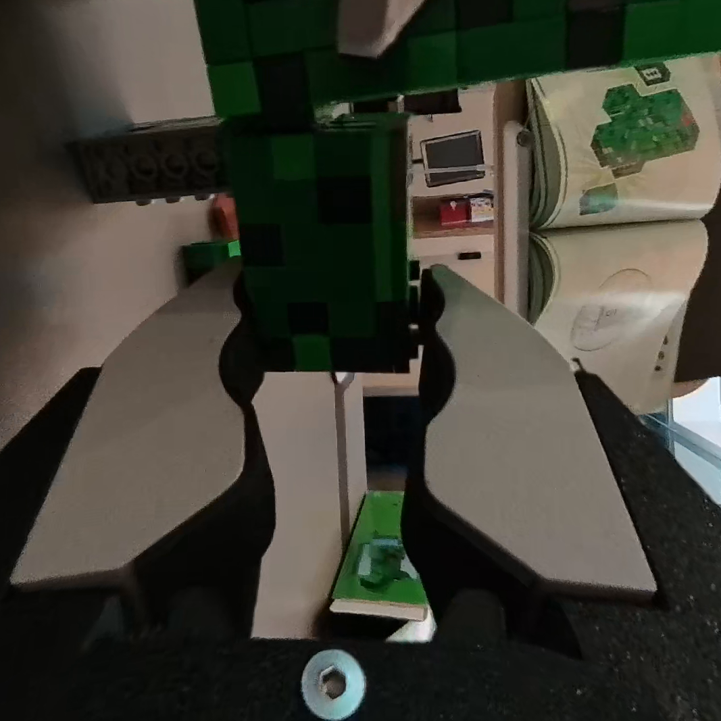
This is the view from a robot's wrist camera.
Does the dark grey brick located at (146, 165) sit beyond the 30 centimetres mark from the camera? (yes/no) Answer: No
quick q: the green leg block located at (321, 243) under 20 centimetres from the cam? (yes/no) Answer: Yes
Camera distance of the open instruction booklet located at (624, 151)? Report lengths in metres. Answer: 0.422 metres.
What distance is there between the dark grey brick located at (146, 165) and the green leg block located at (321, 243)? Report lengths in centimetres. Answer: About 6.0 centimetres.
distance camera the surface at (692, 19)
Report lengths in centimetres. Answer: The surface at (692, 19) sits about 7.6 centimetres away.
